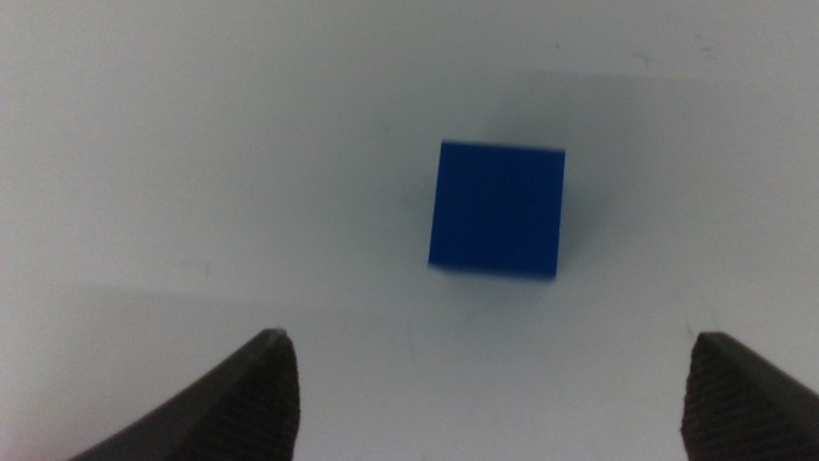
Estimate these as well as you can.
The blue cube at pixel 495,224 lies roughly 137mm from the fingertips.
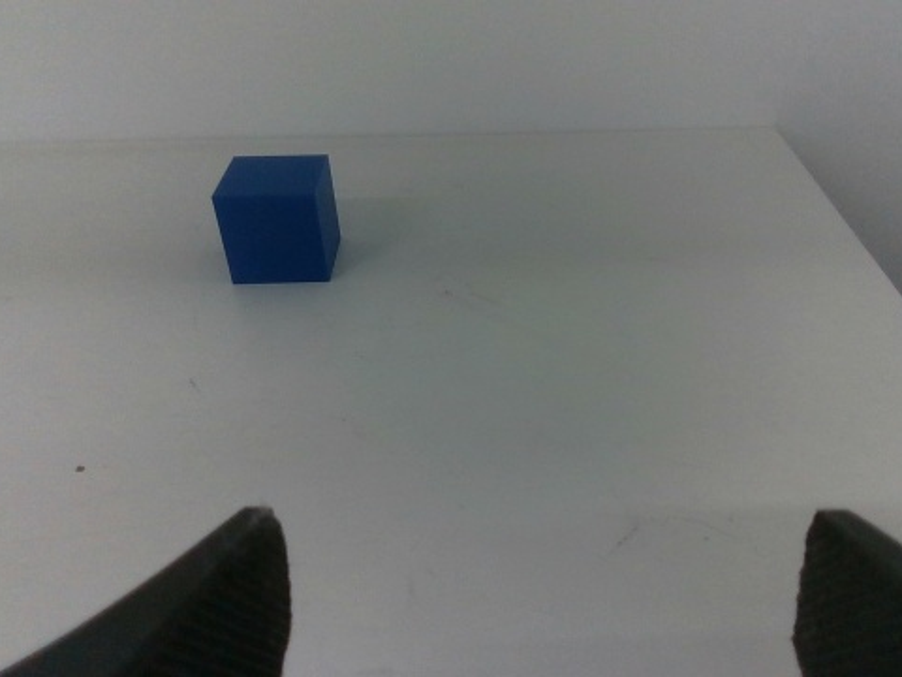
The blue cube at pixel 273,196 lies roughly 345mm from the fingertips.
